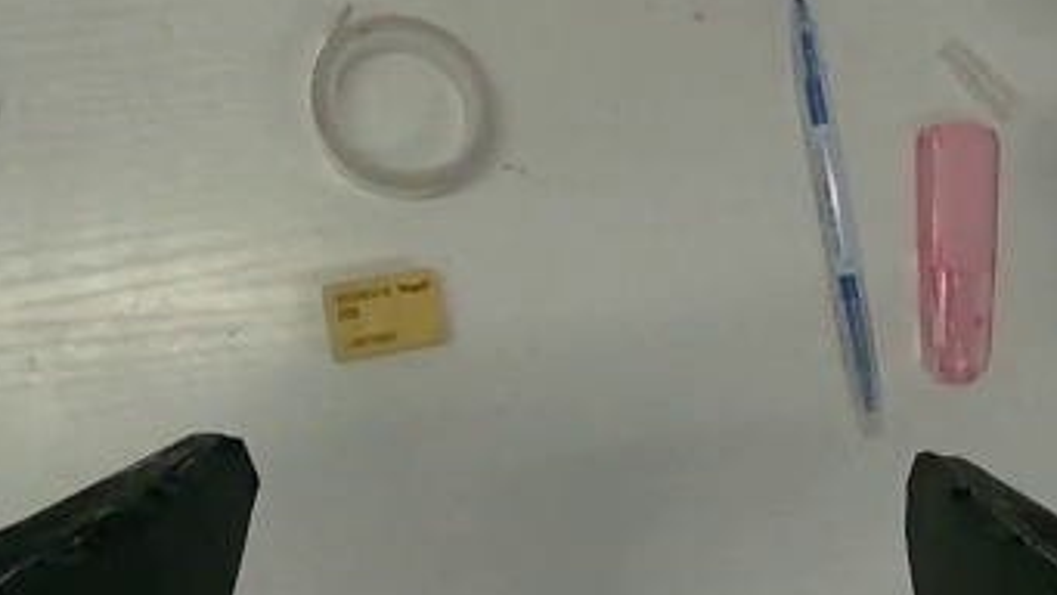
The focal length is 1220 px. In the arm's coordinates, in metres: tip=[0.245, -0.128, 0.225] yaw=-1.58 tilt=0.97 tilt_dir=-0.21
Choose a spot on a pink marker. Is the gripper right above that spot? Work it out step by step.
Pink marker: pixel (962, 150)
Where the gripper would land: (394, 429)
Offset right in the picture: about 0.179 m
Offset up in the picture: about 0.093 m
Picture right, in the arm's axes = (cos(yaw), sin(yaw)) = (cos(-1.58), sin(-1.58)) = (-0.009, -1.000)
Picture up, in the arm's axes = (-sin(yaw), cos(yaw)) = (1.000, -0.009)
Move = offset right * picture right + offset up * picture up = 0.179 * (-0.009, -1.000) + 0.093 * (1.000, -0.009) = (0.091, -0.180) m
Target = tip + move = (0.245, -0.128) + (0.091, -0.180) = (0.336, -0.308) m
Distance to move = sqrt(0.091^2 + (-0.180)^2) = 0.202 m
Lined up (within 0.02 m)? 0.202 >= 0.02, so no
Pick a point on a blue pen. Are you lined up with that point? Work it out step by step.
Blue pen: pixel (816, 106)
Where the gripper would land: (394, 429)
Offset right in the picture: about 0.130 m
Offset up in the picture: about 0.103 m
Picture right, in the arm's axes = (cos(yaw), sin(yaw)) = (cos(-1.58), sin(-1.58)) = (-0.009, -1.000)
Picture up, in the arm's axes = (-sin(yaw), cos(yaw)) = (1.000, -0.009)
Move = offset right * picture right + offset up * picture up = 0.130 * (-0.009, -1.000) + 0.103 * (1.000, -0.009) = (0.102, -0.131) m
Target = tip + move = (0.245, -0.128) + (0.102, -0.131) = (0.347, -0.259) m
Distance to move = sqrt(0.102^2 + (-0.131)^2) = 0.166 m
Lined up (within 0.02 m)? 0.166 >= 0.02, so no
